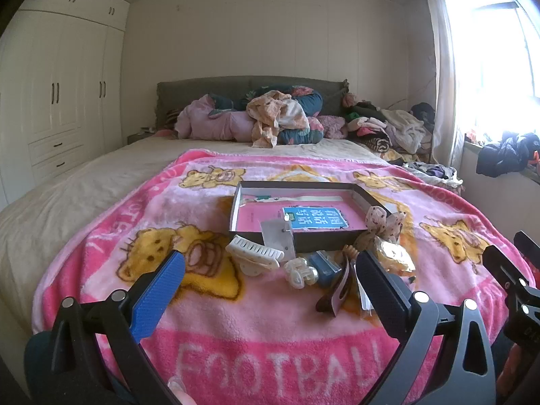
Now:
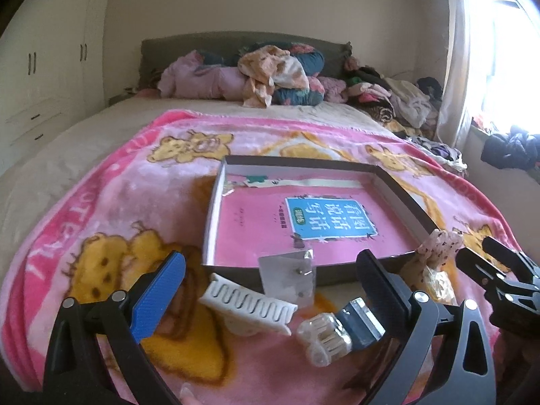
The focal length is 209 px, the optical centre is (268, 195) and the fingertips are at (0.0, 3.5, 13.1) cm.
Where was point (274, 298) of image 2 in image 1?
[269, 247]
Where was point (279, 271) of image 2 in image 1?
[271, 230]
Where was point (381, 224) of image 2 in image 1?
[352, 221]
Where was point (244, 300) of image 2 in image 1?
[252, 247]
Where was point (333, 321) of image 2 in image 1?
[305, 260]
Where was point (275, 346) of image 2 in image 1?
[271, 281]
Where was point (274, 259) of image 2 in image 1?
[268, 223]
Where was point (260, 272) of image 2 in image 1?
[261, 232]
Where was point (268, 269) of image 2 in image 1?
[266, 230]
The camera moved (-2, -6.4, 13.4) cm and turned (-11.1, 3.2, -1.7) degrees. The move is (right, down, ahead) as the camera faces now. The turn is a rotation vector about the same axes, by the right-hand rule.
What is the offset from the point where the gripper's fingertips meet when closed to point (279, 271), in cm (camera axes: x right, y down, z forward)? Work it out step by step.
Same point in image 1: (271, 230)
Lens distortion: small
Corrected for the turn = (271, 230) rotated by (11.1, -3.2, 1.7) degrees = (259, 189)
Shift in y = 189 − 271 = -82 px
Pixels from centre = 189 − 195 = -6 px
Depth = (focal length × move down − pixels from centre × move ahead) / shift = (209 × (-6.4) − (-6) × 13.4) / (-82) = (-1337.6 − (-80.4)) / (-82) = -1257.2 / (-82) = 15.3 cm
Right of the camera ≈ 0.8 cm
Down from the camera ≈ 5.9 cm
Offset = (right, down, depth) − fingertips = (0.8, 5.9, 15.3) − (0.0, 3.5, 13.1) = (0.8, 2.4, 2.2) cm
Would the fingertips close on that exact spot? no
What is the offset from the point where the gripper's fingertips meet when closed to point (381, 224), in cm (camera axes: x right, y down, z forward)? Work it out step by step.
Same point in image 1: (352, 221)
Lens distortion: too large to triangulate
Depth ≈ 27.7 cm
Right of the camera ≈ 16.7 cm
Down from the camera ≈ 4.4 cm
Offset = (right, down, depth) − fingertips = (16.7, 4.4, 27.7) − (0.0, 3.5, 13.1) = (16.7, 0.9, 14.6) cm
Would the fingertips close on that exact spot? no
